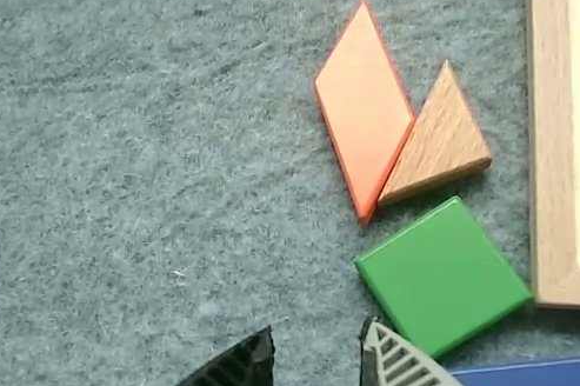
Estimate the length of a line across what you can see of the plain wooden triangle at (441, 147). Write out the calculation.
Physical size ~ 2.3 cm
Edge pixels: (410, 132), (483, 168)
Size in pixels = sqrt((483 - 410)**2 + (168 - 132)**2) = 81 px
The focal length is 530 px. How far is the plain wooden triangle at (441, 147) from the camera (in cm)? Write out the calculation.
Distance = focal length * physical size / size in pixels = 530 * 2.3 / 81 = 15.0 cm
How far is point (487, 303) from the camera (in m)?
0.142
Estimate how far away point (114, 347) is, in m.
0.173
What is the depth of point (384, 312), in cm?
15.6
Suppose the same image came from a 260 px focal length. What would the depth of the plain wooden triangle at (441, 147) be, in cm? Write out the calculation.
Distance = focal length * physical size / size in pixels = 260 * 2.3 / 81 = 7.4 cm
